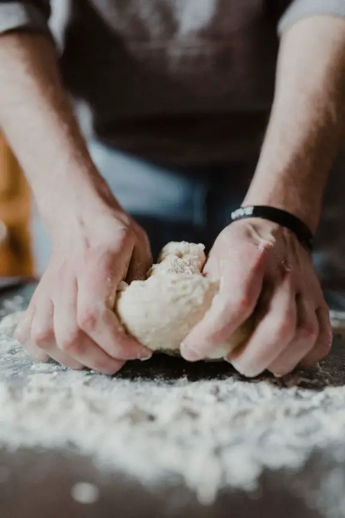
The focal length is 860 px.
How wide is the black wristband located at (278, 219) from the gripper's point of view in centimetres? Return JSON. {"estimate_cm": 1.4}
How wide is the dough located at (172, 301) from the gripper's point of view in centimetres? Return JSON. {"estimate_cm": 11.6}
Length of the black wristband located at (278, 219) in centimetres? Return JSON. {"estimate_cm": 7.4}
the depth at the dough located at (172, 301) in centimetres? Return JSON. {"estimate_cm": 72.3}
